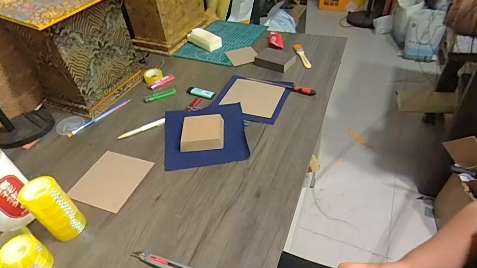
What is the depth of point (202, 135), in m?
0.637
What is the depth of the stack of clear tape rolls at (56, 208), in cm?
47.4
